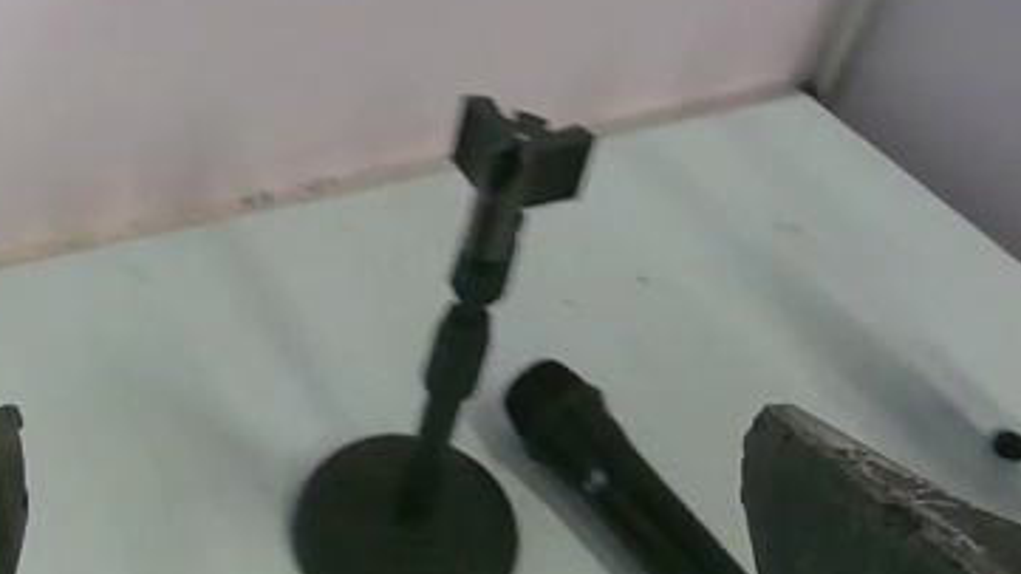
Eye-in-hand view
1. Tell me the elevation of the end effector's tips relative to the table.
36.5cm
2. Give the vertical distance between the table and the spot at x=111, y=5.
14.1cm
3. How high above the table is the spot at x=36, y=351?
0.0cm
